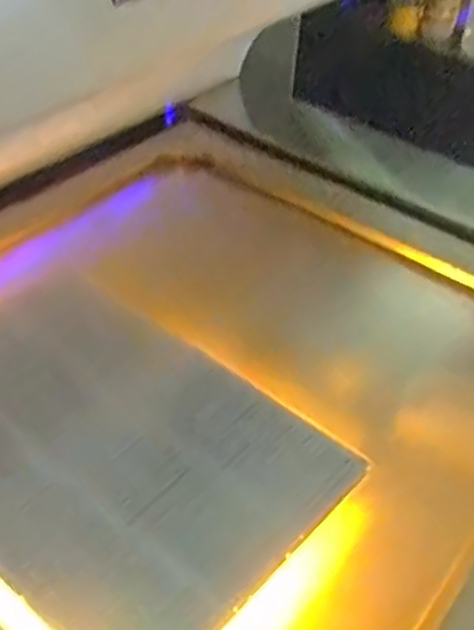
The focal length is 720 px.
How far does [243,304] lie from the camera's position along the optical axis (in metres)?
1.280

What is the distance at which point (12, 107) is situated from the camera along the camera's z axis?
102.8cm

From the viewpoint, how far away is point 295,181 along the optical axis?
1.190 m

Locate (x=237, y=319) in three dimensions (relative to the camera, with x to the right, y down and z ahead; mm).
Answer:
(0, 9, 1293)

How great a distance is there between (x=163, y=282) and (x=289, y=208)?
27.4cm

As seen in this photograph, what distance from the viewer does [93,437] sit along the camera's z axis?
2.779ft

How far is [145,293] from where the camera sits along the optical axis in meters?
1.297

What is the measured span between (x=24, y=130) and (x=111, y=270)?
0.313 meters

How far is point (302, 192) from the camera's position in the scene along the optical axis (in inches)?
46.07

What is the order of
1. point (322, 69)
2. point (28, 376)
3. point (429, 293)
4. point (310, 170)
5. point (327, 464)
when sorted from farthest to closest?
point (322, 69), point (310, 170), point (429, 293), point (28, 376), point (327, 464)

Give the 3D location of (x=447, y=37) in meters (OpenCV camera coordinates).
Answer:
(0.497, -0.656, 1.688)

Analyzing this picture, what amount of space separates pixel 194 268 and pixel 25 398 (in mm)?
471

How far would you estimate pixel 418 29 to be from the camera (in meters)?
1.670

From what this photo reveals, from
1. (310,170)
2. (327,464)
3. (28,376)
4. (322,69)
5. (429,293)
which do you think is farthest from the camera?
(322,69)

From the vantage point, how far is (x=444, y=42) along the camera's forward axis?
5.579 ft

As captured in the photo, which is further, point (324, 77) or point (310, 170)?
point (324, 77)

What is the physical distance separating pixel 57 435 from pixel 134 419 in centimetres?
9.0

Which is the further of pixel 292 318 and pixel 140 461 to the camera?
pixel 292 318

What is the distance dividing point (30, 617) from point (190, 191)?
759mm

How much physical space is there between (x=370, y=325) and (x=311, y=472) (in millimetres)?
436

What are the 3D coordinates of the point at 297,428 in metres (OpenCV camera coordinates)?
(0.071, 0.133, 0.838)

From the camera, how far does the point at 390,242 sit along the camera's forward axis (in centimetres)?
107.6
